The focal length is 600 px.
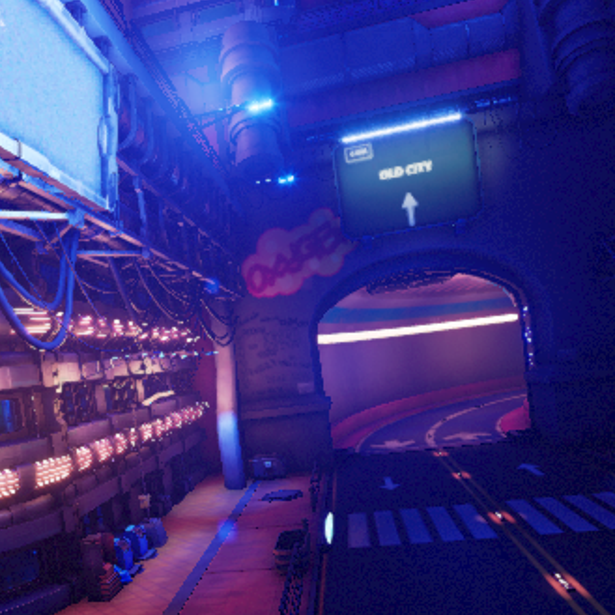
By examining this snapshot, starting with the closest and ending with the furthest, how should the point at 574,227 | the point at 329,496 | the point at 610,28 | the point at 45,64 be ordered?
the point at 45,64 → the point at 329,496 → the point at 610,28 → the point at 574,227

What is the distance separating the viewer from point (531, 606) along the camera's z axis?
15.1 metres

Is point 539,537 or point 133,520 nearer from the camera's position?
point 539,537

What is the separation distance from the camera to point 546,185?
36.1 m

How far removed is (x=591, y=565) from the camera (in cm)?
1750

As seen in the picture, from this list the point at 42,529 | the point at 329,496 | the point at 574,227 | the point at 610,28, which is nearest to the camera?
the point at 42,529

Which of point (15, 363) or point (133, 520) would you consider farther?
point (133, 520)

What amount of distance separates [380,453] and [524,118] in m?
20.7

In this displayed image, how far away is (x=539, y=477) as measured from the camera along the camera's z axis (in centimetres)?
2852

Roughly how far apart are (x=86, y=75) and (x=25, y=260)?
829 cm

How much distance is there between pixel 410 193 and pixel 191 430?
61.7 feet

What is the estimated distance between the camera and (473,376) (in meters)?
70.7

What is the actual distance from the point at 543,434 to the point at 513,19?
77.8 feet

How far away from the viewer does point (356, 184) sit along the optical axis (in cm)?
3604

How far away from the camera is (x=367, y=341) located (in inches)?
2305

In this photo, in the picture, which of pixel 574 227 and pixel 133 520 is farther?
pixel 574 227

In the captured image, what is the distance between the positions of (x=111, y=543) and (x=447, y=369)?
54.9m

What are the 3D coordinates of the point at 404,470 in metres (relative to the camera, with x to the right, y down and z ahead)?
(5.20, 9.16, 33.27)

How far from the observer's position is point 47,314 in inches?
716

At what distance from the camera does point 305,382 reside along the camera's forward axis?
35922mm

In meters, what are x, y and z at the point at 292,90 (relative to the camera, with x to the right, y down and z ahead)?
(-1.28, -12.89, 39.02)

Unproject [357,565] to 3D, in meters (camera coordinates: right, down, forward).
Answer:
(1.60, 8.47, 18.97)

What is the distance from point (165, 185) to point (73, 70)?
976cm
